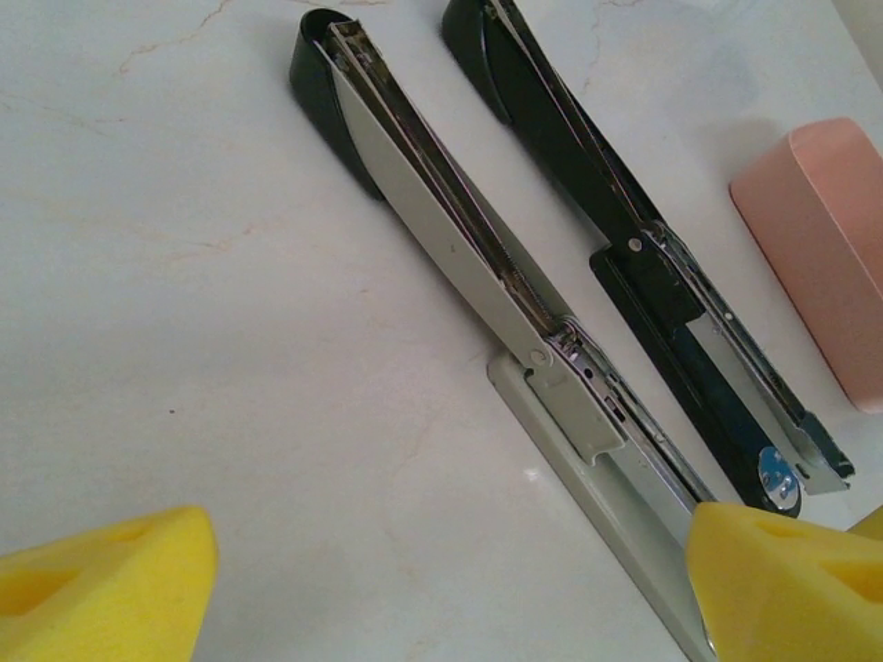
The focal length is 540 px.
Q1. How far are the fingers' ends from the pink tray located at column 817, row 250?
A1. 31.1 cm

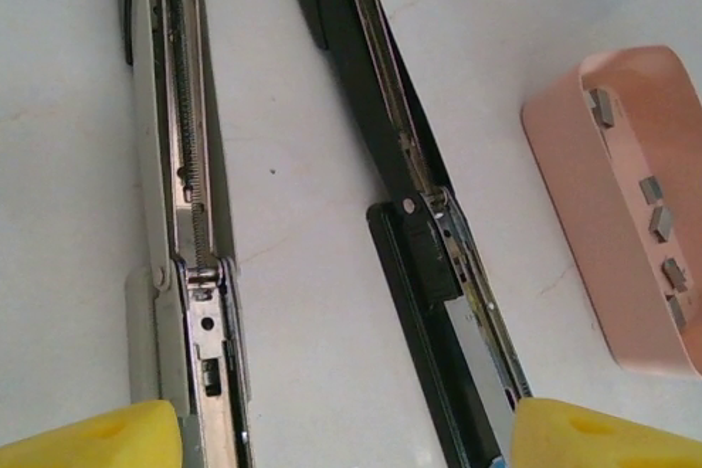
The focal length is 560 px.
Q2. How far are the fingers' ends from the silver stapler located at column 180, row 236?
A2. 9.5 cm

